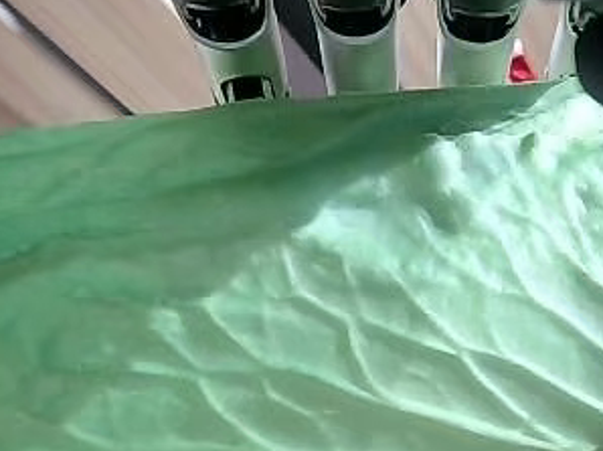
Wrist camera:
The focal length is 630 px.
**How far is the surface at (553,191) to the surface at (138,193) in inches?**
2.6 in.

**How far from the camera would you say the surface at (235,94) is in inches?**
5.2 in.

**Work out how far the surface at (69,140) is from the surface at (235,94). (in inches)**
1.3 in.

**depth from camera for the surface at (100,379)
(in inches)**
4.0 in.

